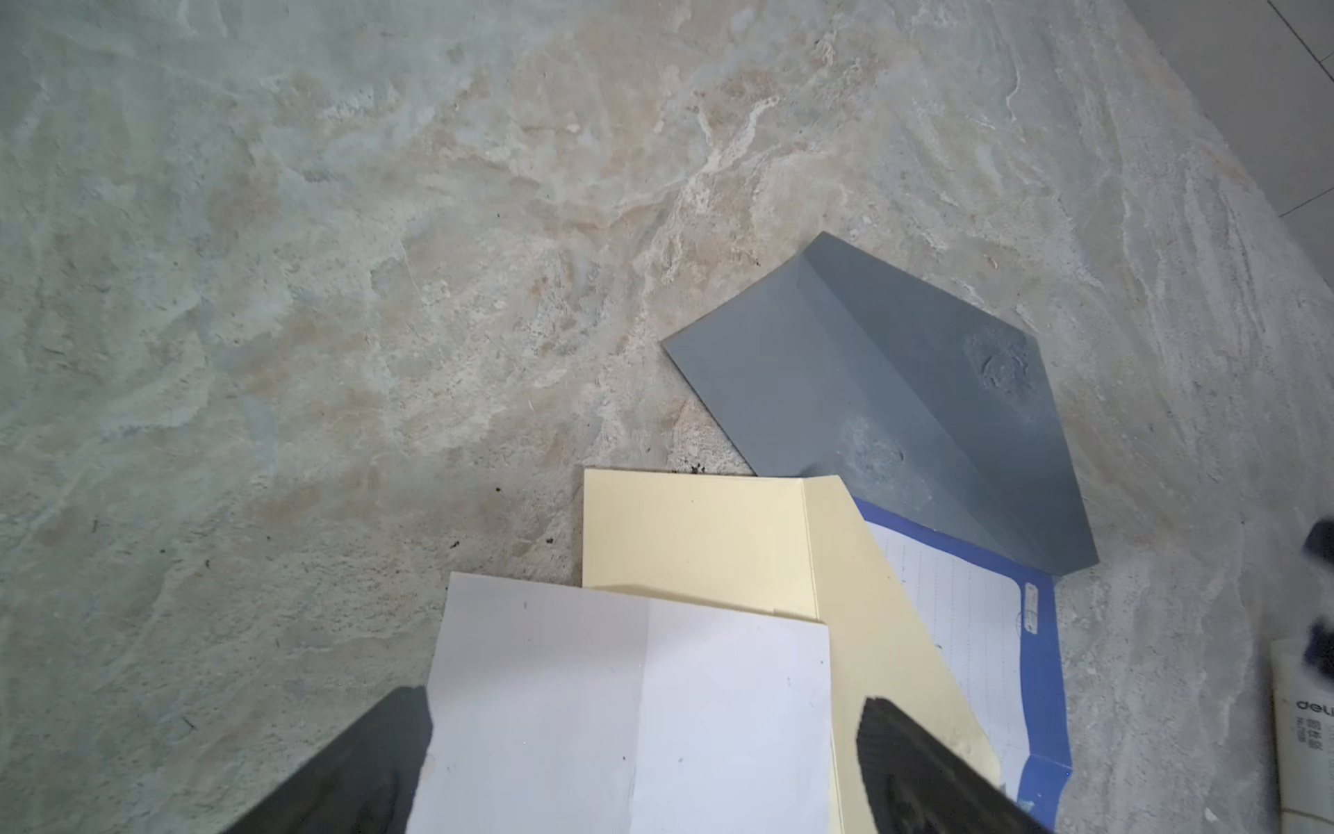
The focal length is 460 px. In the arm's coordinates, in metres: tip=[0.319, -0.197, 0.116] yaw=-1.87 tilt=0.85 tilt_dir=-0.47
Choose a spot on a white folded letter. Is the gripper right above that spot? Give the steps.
White folded letter: at (627, 721)
Spot straight below the gripper: (590, 674)
Offset right in the picture ≈ 0.017 m
Offset up in the picture ≈ -0.017 m
Picture right, in the arm's axes = (cos(yaw), sin(yaw)) = (cos(-1.87), sin(-1.87)) = (-0.295, -0.956)
Picture up, in the arm's axes = (-sin(yaw), cos(yaw)) = (0.956, -0.295)
Move = offset right × picture right + offset up × picture up = 0.017 × (-0.295, -0.956) + (-0.017) × (0.956, -0.295) = (-0.021, -0.011) m
New position = tip + move = (0.319, -0.197) + (-0.021, -0.011) = (0.298, -0.208) m
Distance to move = √((-0.021)² + (-0.011)²) = 0.024 m
Lined up (within 0.02 m)? 0.024 ≥ 0.02, so no
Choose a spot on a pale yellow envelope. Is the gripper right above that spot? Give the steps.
Pale yellow envelope: at (693, 533)
Spot straight below the gripper: (590, 674)
Offset right in the picture ≈ 0.046 m
Offset up in the picture ≈ 0.055 m
Picture right, in the arm's axes = (cos(yaw), sin(yaw)) = (cos(-1.87), sin(-1.87)) = (-0.295, -0.956)
Picture up, in the arm's axes = (-sin(yaw), cos(yaw)) = (0.956, -0.295)
Move = offset right × picture right + offset up × picture up = 0.046 × (-0.295, -0.956) + 0.055 × (0.956, -0.295) = (0.039, -0.060) m
New position = tip + move = (0.319, -0.197) + (0.039, -0.060) = (0.358, -0.257) m
Distance to move = √(0.039² + (-0.060)²) = 0.072 m
Lined up (within 0.02 m)? 0.072 ≥ 0.02, so no
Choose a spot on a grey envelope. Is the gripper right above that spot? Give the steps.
Grey envelope: at (866, 390)
Spot straight below the gripper: (590, 674)
Offset right in the picture ≈ 0.151 m
Offset up in the picture ≈ 0.134 m
Picture right, in the arm's axes = (cos(yaw), sin(yaw)) = (cos(-1.87), sin(-1.87)) = (-0.295, -0.956)
Picture up, in the arm's axes = (-sin(yaw), cos(yaw)) = (0.956, -0.295)
Move = offset right × picture right + offset up × picture up = 0.151 × (-0.295, -0.956) + 0.134 × (0.956, -0.295) = (0.084, -0.184) m
New position = tip + move = (0.319, -0.197) + (0.084, -0.184) = (0.403, -0.381) m
Distance to move = √(0.084² + (-0.184)²) = 0.202 m
Lined up (within 0.02 m)? 0.202 ≥ 0.02, so no
